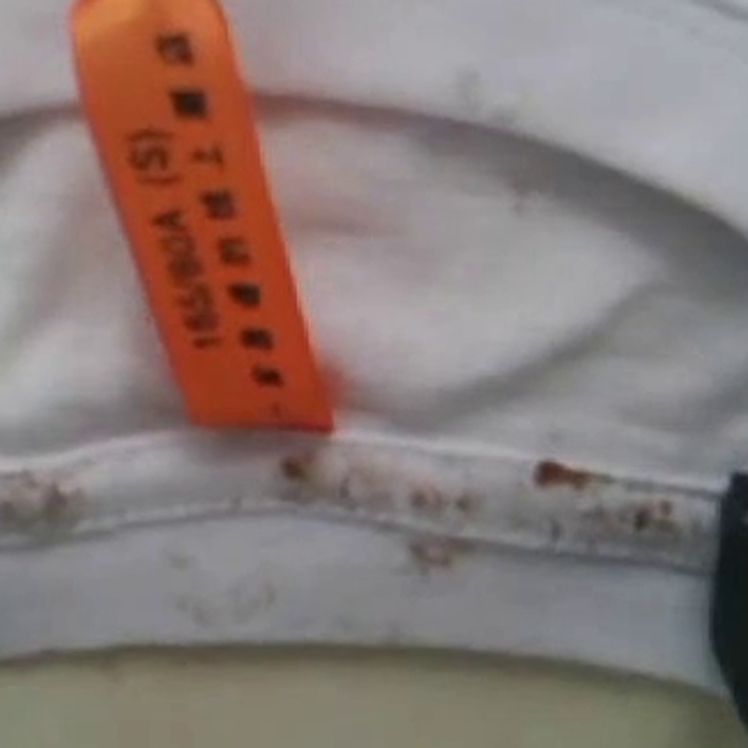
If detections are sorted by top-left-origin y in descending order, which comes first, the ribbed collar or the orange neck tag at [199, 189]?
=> The ribbed collar
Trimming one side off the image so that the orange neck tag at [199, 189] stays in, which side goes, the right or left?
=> Right
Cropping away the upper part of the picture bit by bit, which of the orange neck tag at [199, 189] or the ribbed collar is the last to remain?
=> The ribbed collar
